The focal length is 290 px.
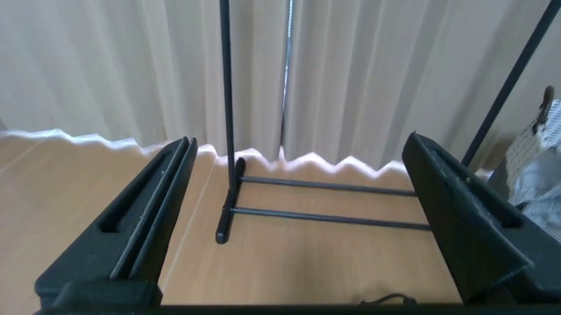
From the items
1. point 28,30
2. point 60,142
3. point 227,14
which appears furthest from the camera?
point 60,142

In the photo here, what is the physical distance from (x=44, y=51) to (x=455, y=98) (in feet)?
4.952

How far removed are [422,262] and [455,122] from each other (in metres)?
0.530

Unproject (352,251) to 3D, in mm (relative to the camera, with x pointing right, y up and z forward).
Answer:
(234, -306, 918)

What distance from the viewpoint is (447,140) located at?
43.90 inches

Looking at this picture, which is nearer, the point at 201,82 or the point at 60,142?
the point at 201,82

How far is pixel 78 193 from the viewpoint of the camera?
1.081 meters

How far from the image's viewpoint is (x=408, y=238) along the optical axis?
96.6cm

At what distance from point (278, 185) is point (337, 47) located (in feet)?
1.802

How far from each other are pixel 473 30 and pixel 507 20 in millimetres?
81

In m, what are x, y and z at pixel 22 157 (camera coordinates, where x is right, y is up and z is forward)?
(-1.111, -0.006, 1.229)

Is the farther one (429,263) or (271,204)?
(271,204)

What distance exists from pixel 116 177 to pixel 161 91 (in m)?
0.394

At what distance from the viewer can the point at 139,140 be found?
4.142 ft

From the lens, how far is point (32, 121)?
51.19 inches

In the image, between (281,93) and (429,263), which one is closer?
(429,263)

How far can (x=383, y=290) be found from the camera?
2.680 feet

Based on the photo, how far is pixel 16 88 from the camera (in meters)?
1.196

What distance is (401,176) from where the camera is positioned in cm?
120.9

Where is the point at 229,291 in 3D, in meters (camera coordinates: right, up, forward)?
(-0.141, -0.380, 0.799)

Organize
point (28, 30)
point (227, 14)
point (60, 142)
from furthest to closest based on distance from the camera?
point (60, 142) → point (28, 30) → point (227, 14)

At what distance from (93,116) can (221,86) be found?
617mm

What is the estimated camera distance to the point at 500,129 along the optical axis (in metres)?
1.067
